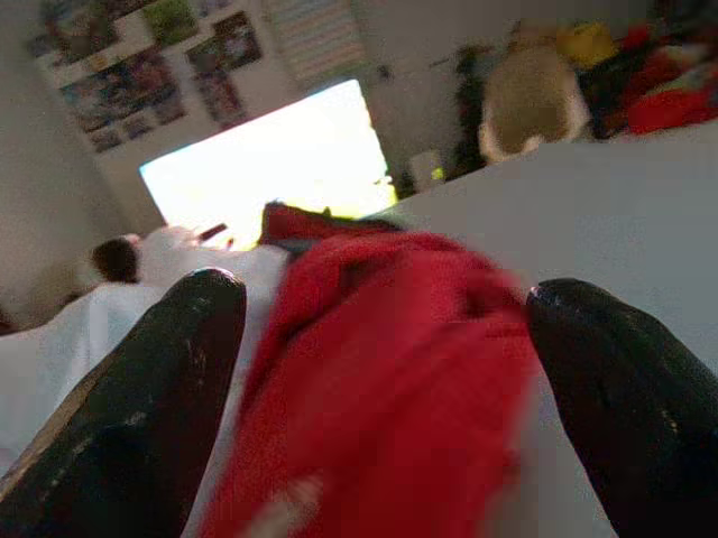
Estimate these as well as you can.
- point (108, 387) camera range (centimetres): 6
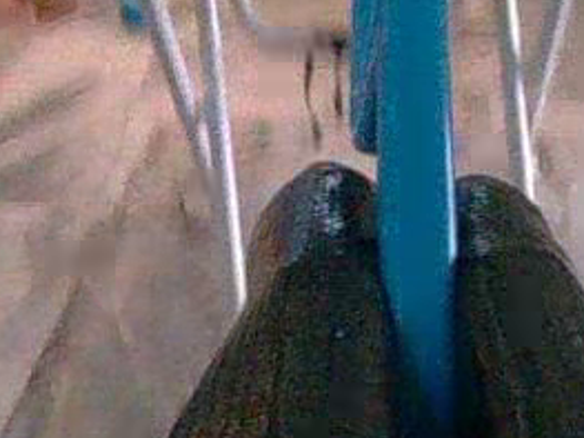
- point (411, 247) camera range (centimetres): 7
